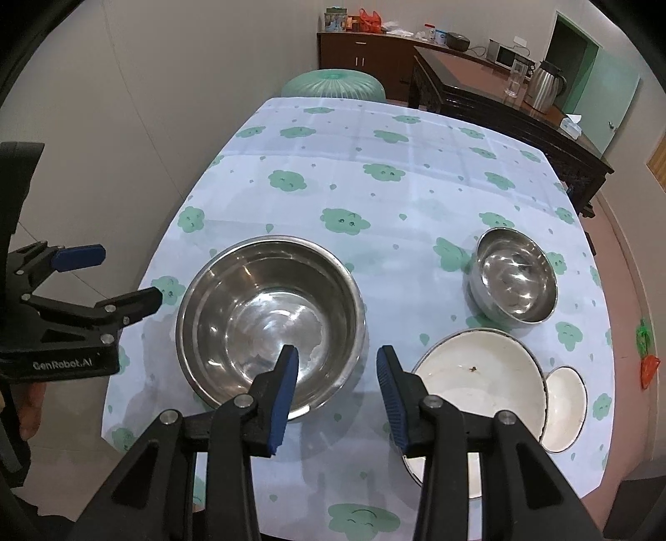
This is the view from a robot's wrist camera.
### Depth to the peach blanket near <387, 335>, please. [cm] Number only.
No peach blanket visible.

